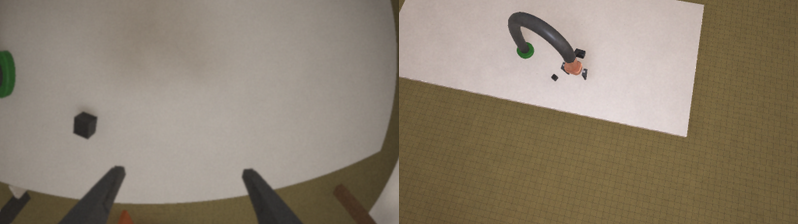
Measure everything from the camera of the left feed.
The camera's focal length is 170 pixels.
Query: Quick one: fingertip distance to the block?
Result: 15.1 centimetres.
